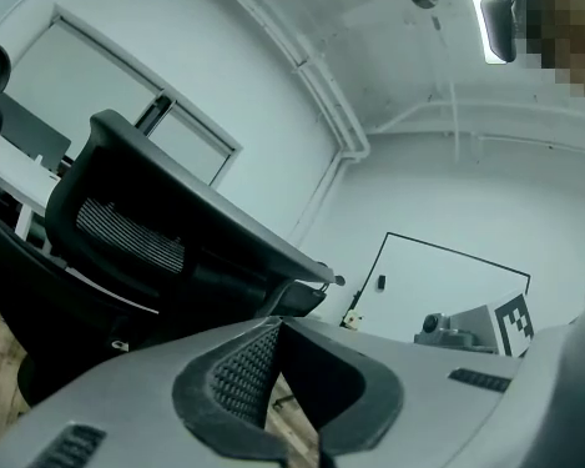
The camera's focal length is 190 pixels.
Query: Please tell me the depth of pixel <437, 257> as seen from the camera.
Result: 123.7 cm
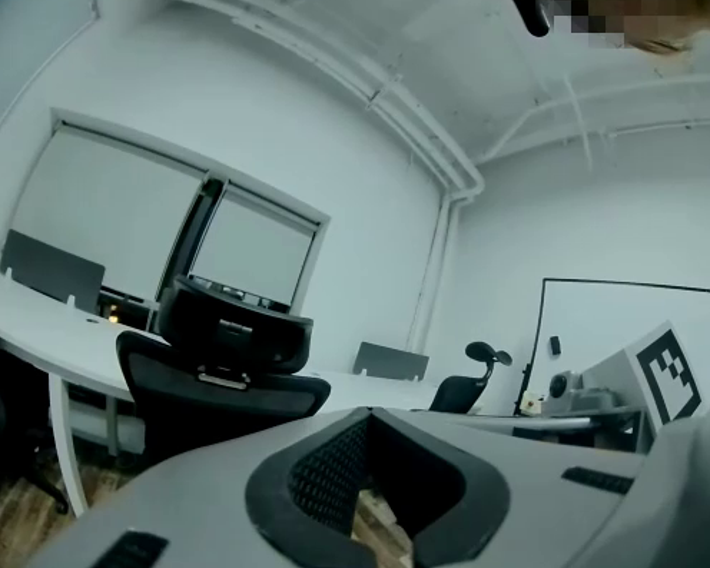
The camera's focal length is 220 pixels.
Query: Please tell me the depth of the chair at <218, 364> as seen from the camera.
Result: 34.6 cm
